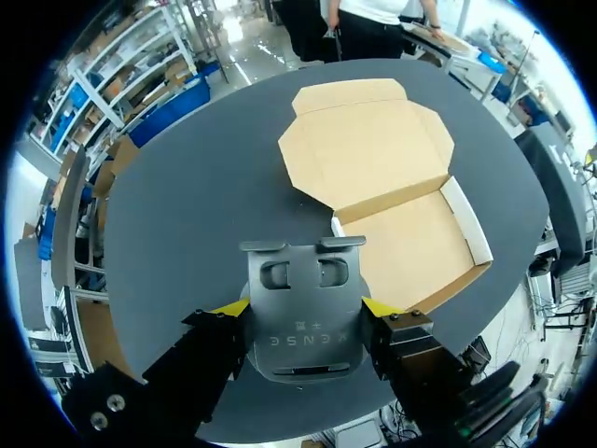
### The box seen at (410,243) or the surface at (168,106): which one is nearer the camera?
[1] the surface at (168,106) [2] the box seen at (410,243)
2

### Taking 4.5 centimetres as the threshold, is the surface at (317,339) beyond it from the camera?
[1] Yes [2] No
1

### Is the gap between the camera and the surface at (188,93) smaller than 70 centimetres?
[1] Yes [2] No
2

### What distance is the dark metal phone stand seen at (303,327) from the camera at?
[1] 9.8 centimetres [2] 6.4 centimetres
1

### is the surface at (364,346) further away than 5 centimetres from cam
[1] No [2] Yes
2

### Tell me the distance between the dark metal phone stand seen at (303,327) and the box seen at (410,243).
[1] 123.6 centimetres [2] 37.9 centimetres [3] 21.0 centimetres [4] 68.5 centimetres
3

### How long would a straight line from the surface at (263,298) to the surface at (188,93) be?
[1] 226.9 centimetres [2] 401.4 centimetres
1

